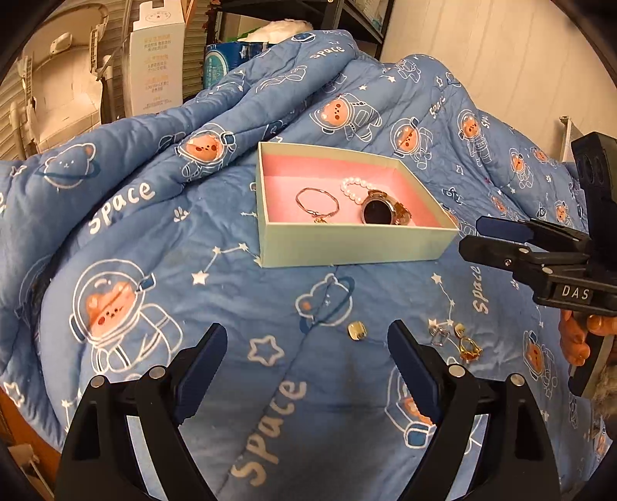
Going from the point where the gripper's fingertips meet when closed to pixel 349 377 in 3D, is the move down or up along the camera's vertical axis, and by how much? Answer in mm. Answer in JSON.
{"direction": "down", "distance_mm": 44}

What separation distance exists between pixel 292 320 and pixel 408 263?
14.0 cm

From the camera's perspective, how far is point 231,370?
0.129 metres

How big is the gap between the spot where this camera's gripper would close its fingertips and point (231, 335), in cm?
5.4

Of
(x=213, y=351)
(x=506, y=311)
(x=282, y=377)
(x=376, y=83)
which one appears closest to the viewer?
(x=213, y=351)

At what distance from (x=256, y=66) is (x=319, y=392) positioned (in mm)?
478

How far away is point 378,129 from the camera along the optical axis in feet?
1.100

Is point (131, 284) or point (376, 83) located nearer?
point (131, 284)

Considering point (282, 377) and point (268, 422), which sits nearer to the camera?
point (268, 422)

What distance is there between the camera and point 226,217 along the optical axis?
0.220 m

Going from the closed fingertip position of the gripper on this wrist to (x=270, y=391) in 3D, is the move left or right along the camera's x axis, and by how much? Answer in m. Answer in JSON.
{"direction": "left", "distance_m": 0.022}

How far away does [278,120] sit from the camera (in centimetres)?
28.5

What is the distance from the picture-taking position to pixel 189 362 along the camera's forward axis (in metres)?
0.075

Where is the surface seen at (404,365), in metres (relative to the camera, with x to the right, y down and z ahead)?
(0.041, 0.045, 0.087)

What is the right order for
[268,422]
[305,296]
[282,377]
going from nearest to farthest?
[268,422]
[282,377]
[305,296]

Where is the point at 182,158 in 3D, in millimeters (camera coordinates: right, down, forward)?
(-136, -111, 215)

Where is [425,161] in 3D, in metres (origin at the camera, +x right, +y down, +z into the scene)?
(0.220, -0.185, 0.379)

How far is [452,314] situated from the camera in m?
0.197

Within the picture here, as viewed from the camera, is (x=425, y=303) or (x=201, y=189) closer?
(x=425, y=303)

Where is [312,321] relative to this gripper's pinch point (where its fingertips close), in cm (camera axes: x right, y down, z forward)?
(0.3, 1.1, 3.8)

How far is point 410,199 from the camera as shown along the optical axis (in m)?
0.289

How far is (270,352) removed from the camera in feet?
0.474

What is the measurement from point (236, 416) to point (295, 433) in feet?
0.117

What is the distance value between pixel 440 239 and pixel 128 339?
0.285m

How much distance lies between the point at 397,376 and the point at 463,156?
0.497 metres

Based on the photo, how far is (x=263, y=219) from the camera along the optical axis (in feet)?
0.555

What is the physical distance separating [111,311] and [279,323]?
4.94 inches
